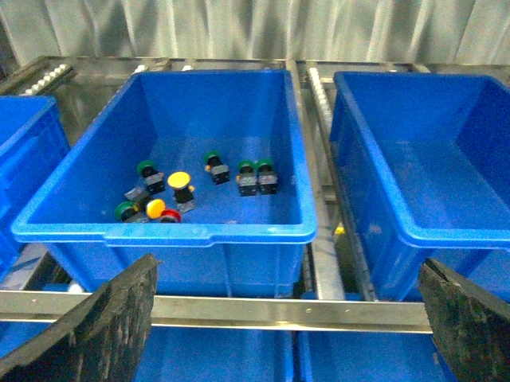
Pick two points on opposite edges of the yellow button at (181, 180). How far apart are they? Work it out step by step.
Real size ≈ 4.3 cm
Edges: (167, 180), (190, 180)
Size in pixels = 190 - 167 = 23 px
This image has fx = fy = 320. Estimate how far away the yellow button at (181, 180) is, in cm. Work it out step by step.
Distance from the camera = focal length × real size / size in pixels = 320 × 4.3 / 23 = 59.8 cm
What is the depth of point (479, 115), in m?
0.743
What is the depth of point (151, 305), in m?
0.095
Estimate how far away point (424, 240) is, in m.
0.355
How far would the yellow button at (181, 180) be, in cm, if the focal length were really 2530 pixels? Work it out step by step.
Distance from the camera = focal length × real size / size in pixels = 2530 × 4.3 / 23 = 473.0 cm
